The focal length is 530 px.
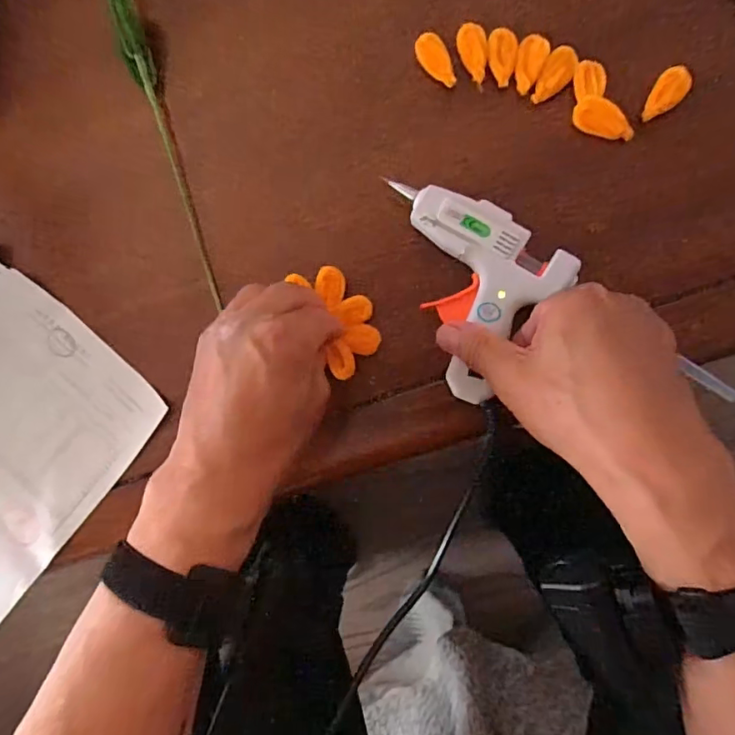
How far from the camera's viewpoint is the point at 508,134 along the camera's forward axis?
1.186ft

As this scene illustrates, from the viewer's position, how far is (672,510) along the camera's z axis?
0.227 m

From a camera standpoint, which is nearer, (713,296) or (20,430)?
(713,296)

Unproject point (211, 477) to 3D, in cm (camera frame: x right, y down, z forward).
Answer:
(-7.9, 5.6, 26.8)

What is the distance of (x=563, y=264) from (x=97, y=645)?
0.325m

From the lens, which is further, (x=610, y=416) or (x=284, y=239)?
(x=284, y=239)

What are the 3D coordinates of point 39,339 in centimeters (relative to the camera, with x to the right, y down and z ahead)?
(-24.8, -2.1, 40.1)

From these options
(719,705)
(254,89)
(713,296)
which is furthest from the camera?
(254,89)

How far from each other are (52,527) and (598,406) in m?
0.383

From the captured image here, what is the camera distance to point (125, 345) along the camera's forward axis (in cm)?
39.4

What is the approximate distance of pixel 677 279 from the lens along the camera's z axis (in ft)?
1.139

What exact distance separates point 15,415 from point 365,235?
294 mm

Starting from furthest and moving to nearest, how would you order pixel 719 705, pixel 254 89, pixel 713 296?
pixel 254 89 → pixel 713 296 → pixel 719 705

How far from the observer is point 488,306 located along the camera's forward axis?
13.33 inches

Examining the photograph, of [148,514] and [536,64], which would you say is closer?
[148,514]

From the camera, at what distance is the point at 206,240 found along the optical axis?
38.5cm

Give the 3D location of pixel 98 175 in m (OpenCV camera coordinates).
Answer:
(-0.230, -0.165, 0.455)

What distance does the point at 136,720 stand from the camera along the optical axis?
239 millimetres

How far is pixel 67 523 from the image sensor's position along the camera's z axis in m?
0.390

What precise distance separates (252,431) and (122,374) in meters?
0.170

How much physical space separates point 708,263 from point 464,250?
0.157 m

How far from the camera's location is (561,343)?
264mm

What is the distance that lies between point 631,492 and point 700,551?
33 millimetres
